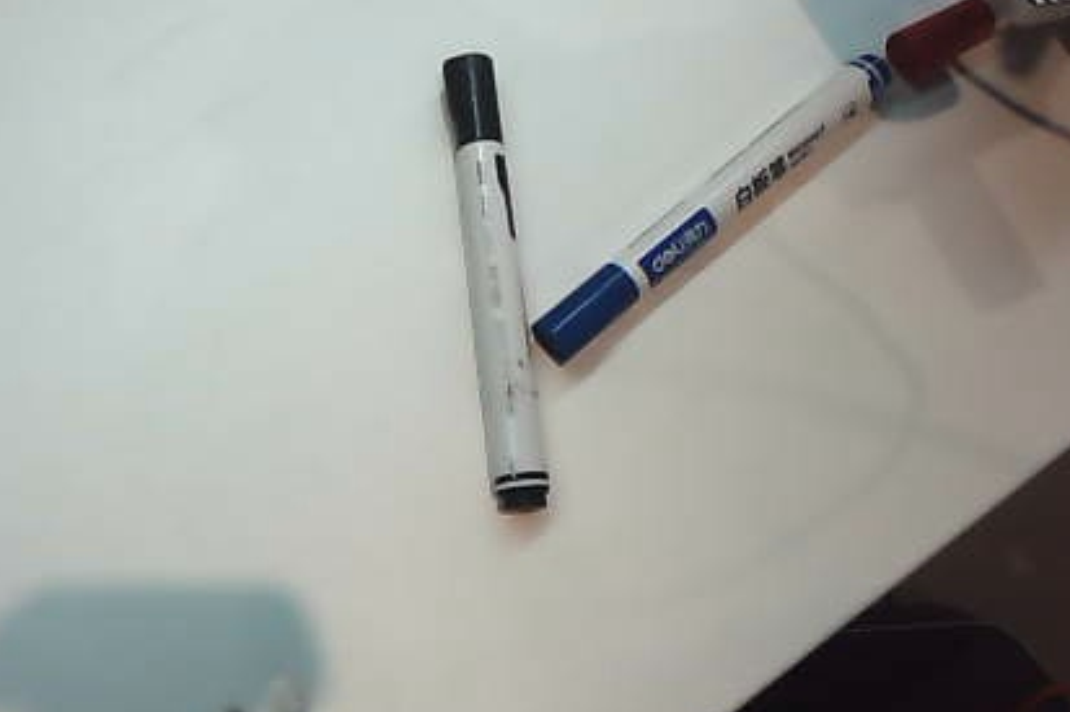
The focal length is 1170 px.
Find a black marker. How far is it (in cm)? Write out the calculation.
Location: (496, 291)
Edges: (469, 56), (523, 511)
Span in the image = sqrt((523 - 469)**2 + (511 - 56)**2) = 458 px
True span ~ 14.3 cm
Depth = focal length * true span / span in the image = 1170 * 14.3 / 458 = 36.5 cm
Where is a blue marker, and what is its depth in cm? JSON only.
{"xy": [703, 216], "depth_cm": 35.7}
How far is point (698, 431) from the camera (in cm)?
34.9
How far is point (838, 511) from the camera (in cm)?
34.1
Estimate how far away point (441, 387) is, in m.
0.352
